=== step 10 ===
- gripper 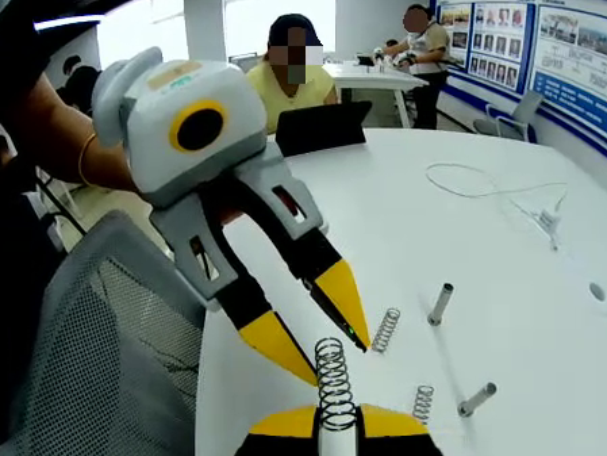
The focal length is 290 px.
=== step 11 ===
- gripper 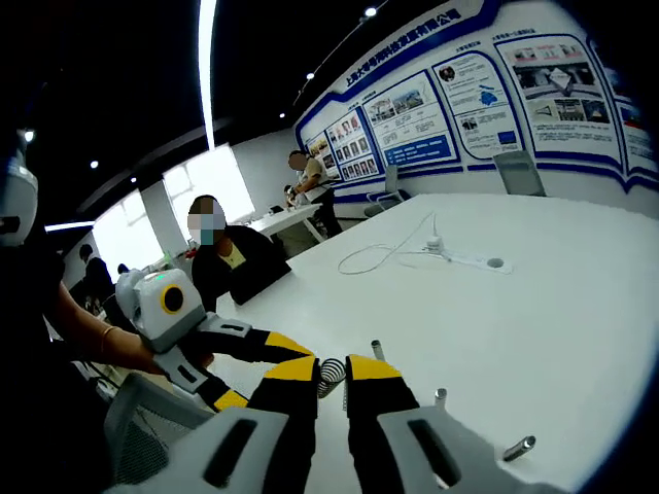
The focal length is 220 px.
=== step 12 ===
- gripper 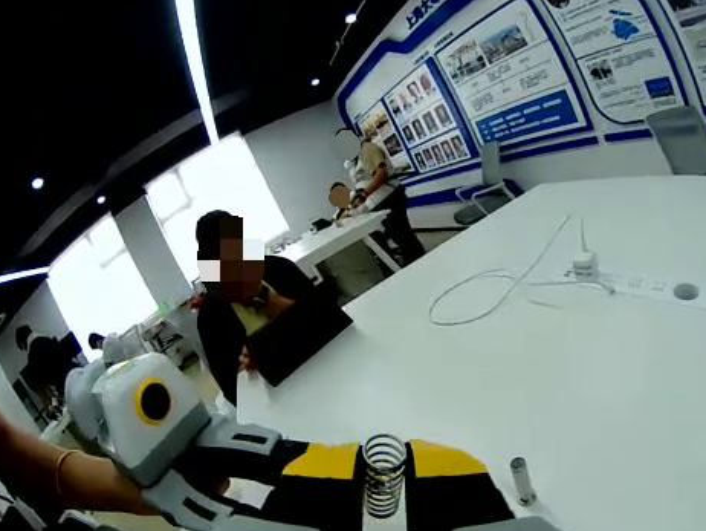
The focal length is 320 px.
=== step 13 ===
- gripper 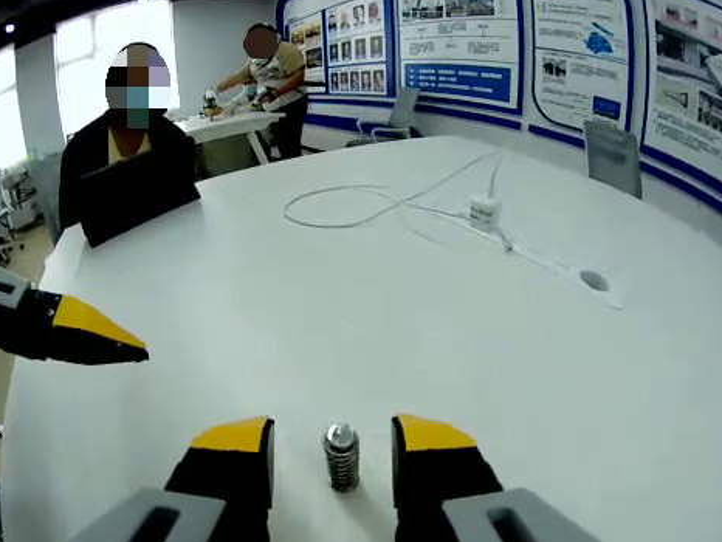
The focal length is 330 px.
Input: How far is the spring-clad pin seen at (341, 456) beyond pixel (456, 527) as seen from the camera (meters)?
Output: Approximately 0.070 m
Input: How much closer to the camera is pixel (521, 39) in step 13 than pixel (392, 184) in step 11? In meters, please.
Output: 1.064 m
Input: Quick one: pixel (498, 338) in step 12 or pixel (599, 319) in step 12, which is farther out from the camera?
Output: Pixel (498, 338) in step 12
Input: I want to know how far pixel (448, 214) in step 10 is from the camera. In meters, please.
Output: Approximately 0.447 m
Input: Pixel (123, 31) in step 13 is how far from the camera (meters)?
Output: Approximately 2.522 m
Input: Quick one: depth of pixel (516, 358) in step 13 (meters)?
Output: Approximately 0.227 m
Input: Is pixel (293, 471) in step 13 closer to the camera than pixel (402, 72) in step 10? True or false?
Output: True
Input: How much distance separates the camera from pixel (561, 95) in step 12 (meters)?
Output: Approximately 1.642 m
